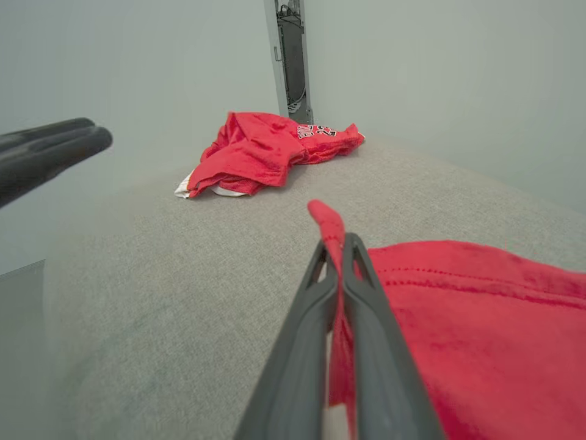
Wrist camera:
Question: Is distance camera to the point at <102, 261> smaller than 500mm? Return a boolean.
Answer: true

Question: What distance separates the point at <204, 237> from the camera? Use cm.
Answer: 31.9cm

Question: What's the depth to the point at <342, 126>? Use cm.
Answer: 101.1cm

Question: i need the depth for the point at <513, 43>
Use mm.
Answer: 496mm

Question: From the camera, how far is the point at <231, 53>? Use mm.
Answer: 757mm

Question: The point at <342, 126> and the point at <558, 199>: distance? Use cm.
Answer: 66.1cm

